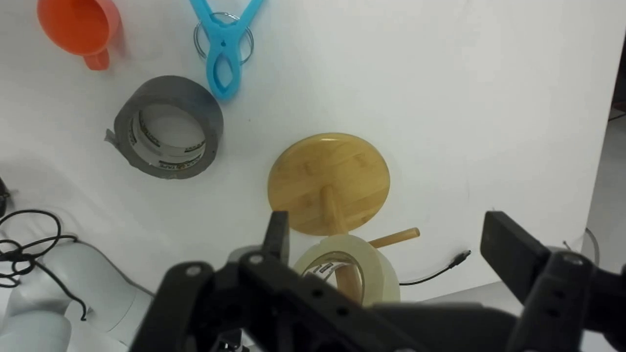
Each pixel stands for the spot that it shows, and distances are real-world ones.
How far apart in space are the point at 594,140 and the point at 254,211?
46.9cm

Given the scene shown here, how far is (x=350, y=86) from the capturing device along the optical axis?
0.404m

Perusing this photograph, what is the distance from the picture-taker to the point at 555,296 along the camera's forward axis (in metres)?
0.090

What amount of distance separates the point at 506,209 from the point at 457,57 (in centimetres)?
26.9

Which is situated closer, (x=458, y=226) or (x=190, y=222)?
(x=190, y=222)

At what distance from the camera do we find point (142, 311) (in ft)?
1.728

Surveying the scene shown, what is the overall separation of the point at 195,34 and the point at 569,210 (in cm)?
58.2

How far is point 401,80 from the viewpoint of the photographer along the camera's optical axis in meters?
0.406

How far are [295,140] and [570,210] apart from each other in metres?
0.447

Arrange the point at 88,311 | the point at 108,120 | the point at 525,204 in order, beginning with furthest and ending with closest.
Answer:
the point at 525,204 > the point at 88,311 > the point at 108,120

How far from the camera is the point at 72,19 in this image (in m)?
0.331

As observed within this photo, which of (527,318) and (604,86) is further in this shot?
(604,86)

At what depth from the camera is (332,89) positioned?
0.404 meters

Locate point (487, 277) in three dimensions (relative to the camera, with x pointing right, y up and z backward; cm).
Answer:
(30.9, -18.0, -63.9)

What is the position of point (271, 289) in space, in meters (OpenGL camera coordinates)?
(-0.011, -0.030, -0.096)

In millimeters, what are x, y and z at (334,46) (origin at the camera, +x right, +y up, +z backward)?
(22, 137, -377)

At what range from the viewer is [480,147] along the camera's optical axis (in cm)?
47.1

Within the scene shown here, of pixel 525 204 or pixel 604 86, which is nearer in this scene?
pixel 604 86

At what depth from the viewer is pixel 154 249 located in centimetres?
52.5

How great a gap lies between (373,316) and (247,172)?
0.394 meters

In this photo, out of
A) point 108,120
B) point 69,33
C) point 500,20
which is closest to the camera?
point 69,33

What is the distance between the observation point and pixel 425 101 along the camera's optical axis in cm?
42.4

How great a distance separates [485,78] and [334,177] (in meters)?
0.211
